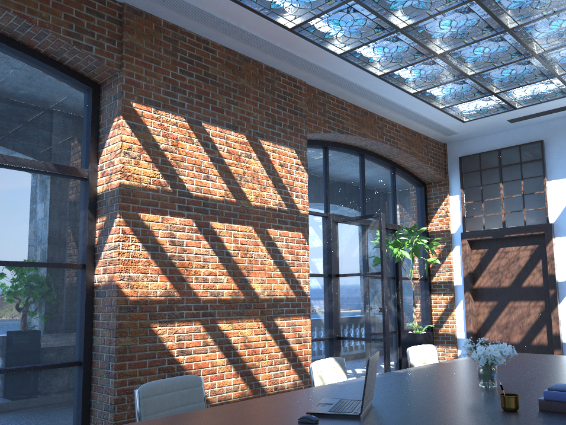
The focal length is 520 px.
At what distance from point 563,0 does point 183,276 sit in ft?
13.9

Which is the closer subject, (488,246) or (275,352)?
(275,352)

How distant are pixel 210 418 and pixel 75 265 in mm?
2566

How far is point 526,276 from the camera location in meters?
7.92

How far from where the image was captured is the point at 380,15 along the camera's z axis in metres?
5.00

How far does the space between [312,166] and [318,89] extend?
103 centimetres

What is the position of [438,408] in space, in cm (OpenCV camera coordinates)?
(80, 100, 264)

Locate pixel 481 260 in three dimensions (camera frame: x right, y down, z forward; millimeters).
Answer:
(3211, 778, 8447)

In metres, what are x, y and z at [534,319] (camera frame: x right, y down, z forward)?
(3.77, 1.61, 7.77)

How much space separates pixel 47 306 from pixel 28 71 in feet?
6.54

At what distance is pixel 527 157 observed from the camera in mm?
8028

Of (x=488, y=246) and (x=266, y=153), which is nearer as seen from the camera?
(x=266, y=153)

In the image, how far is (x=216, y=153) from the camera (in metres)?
5.28

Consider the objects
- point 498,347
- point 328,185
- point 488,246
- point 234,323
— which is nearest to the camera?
point 498,347

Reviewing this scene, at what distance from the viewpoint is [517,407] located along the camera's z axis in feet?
8.29

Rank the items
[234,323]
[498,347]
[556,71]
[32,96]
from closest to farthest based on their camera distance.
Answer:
[498,347] → [32,96] → [234,323] → [556,71]

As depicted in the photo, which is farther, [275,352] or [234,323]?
[275,352]

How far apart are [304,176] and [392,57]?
5.37 feet

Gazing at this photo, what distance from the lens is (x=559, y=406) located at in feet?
8.16

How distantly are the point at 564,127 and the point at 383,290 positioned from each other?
3.86 metres

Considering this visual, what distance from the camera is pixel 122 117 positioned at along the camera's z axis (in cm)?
457

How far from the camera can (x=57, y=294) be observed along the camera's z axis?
14.6ft

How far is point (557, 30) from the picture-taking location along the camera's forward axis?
5321mm
